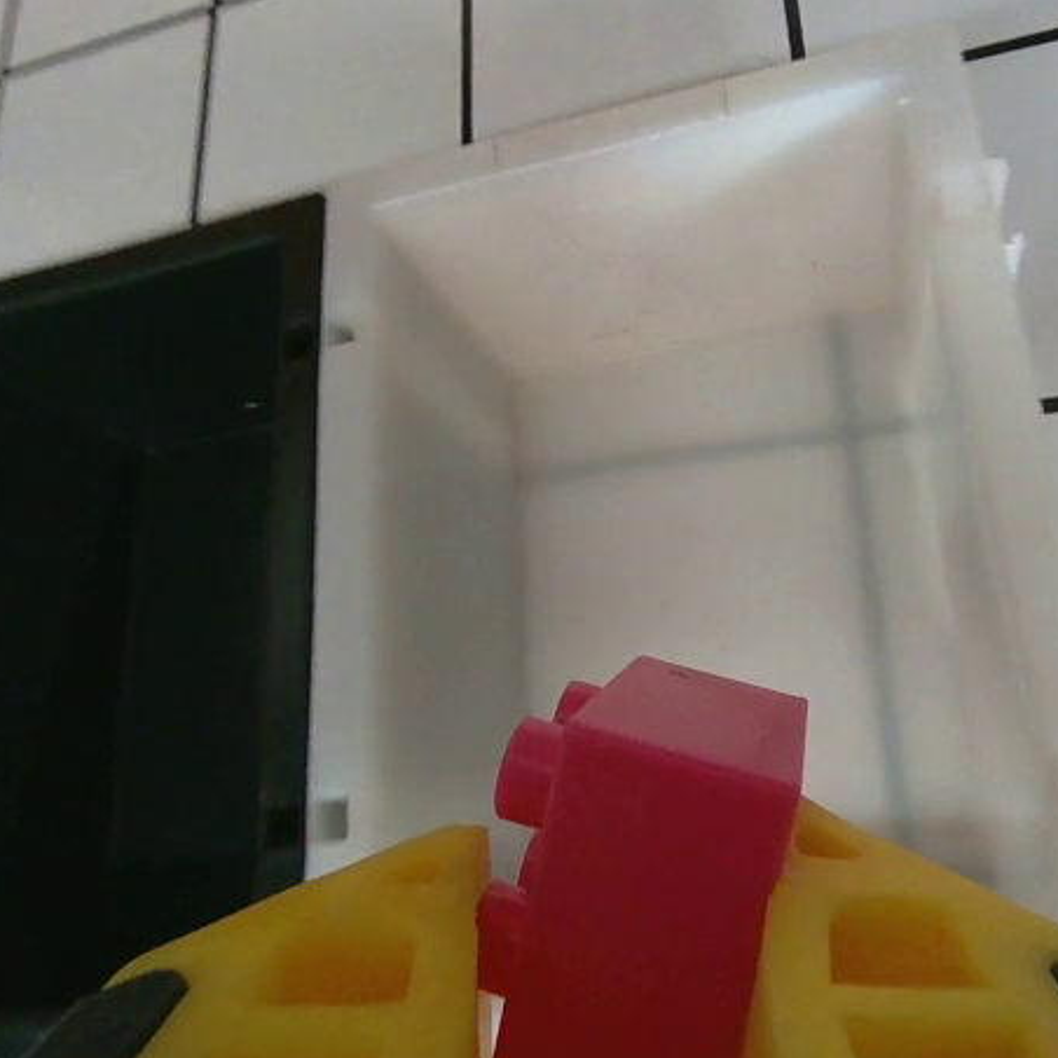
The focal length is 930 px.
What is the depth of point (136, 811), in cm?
24.9
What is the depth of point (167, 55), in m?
0.333
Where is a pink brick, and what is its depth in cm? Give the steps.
Pixel: (656, 871)
Edge pixels: (526, 860), (769, 898)
Apparent size = sqrt((769 - 526)^2 + (898 - 860)^2) = 246 px
Physical size: about 1.9 cm
Distance = focal length * physical size / apparent size = 930 * 1.9 / 246 = 7.2 cm
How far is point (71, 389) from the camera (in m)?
0.241
